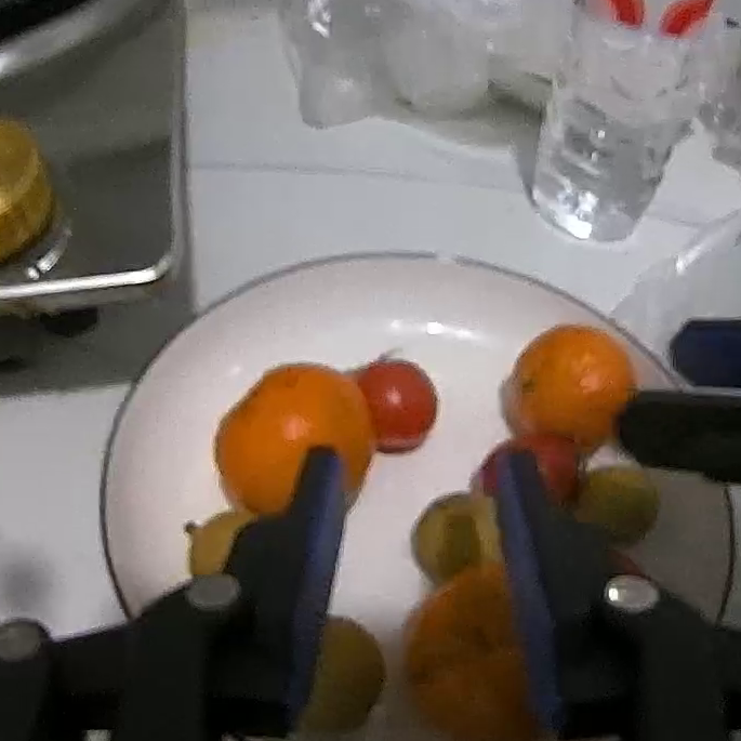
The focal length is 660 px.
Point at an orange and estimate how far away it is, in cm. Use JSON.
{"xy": [301, 404], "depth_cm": 16.2}
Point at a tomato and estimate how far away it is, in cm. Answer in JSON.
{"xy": [397, 388], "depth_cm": 19.4}
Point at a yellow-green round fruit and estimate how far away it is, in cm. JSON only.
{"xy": [620, 501], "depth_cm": 17.8}
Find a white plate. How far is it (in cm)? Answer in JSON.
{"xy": [463, 320], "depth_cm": 23.5}
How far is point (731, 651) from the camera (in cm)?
6.9
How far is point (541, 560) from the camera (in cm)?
8.7
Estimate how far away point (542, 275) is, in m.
0.295
